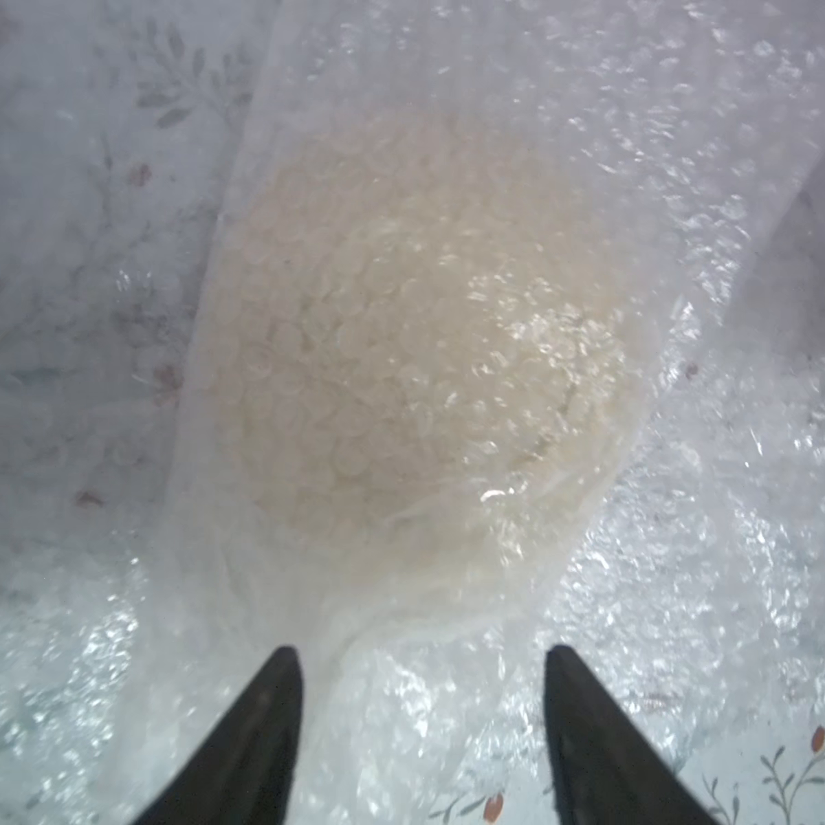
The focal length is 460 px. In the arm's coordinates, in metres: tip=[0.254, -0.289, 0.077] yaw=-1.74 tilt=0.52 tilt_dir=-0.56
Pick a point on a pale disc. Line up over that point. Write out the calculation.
Pale disc: at (416, 356)
Spot straight below the gripper: (395, 566)
Error right in the image ≈ 0.007 m
Error up in the image ≈ 0.068 m
Image right, in the arm's axes = (cos(yaw), sin(yaw)) = (cos(-1.74), sin(-1.74)) = (-0.168, -0.986)
Image up, in the arm's axes = (-sin(yaw), cos(yaw)) = (0.986, -0.168)
Move = error right · image right + error up · image up = 0.007 · (-0.168, -0.986) + 0.068 · (0.986, -0.168) = (0.066, -0.018) m
New position = tip + move = (0.254, -0.289) + (0.066, -0.018) = (0.320, -0.307) m
Distance to move = √(0.066² + (-0.018)²) = 0.068 m
Lined up to begin with (within 0.02 m)? 0.068 ≥ 0.02, so no
